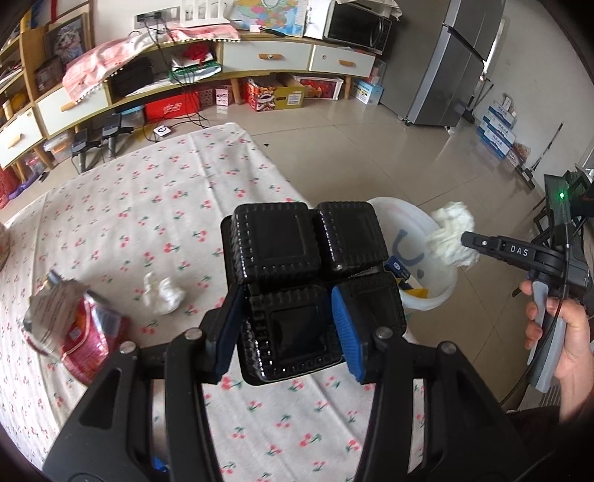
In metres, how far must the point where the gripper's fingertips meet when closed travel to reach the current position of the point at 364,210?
0.075

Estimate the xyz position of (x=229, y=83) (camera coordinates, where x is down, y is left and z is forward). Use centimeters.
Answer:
(-78.4, 30.2, 98.7)

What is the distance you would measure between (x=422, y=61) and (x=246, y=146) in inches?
55.95

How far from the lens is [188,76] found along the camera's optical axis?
0.756 meters

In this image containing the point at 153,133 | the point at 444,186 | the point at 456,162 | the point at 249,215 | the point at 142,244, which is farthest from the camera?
the point at 456,162

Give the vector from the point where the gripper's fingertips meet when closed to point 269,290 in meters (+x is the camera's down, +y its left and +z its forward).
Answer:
(-0.005, 0.009, -0.014)

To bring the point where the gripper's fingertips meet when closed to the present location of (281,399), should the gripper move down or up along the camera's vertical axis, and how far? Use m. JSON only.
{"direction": "down", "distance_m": 0.107}

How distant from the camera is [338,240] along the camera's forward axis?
0.438ft

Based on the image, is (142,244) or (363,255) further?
(142,244)

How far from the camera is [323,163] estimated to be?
863mm

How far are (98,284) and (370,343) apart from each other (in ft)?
0.871

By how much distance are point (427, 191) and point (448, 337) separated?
65.2cm

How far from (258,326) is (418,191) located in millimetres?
1000

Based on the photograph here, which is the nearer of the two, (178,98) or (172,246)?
(172,246)

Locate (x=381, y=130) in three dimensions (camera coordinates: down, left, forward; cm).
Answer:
(-60.2, -55.1, 116.0)

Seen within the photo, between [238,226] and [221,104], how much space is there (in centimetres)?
120.4

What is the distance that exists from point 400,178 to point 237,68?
91.7cm

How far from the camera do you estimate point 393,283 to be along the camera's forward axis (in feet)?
0.434

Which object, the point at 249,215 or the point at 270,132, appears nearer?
the point at 249,215

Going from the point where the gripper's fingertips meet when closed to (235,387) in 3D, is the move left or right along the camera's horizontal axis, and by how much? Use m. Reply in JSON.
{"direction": "left", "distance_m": 0.044}

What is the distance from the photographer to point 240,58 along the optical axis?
0.821m

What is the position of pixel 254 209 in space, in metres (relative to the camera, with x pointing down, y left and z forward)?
(-0.013, 0.019, 0.127)

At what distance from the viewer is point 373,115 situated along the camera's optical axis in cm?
126.8

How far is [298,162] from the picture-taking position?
84.4cm

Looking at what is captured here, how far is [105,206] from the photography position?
0.787ft

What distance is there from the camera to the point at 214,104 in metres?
1.052

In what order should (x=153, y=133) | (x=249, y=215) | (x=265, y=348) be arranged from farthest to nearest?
(x=153, y=133), (x=249, y=215), (x=265, y=348)
